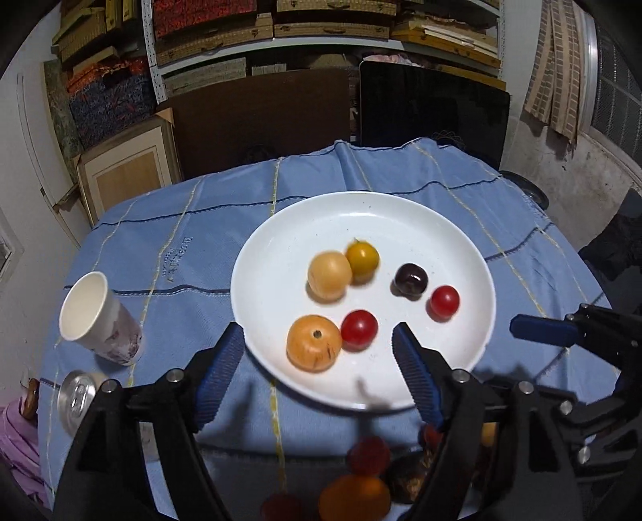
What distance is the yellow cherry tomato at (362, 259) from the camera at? Its depth is about 22 centimetres.
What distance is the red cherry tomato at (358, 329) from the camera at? Its depth is about 18 centimetres.
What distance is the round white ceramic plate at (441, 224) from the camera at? Its depth is about 27 centimetres.
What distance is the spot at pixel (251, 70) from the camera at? Its depth is about 84 centimetres.
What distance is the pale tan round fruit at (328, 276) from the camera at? Its depth is about 21 centimetres.
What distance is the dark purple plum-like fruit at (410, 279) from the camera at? Its depth is about 22 centimetres.
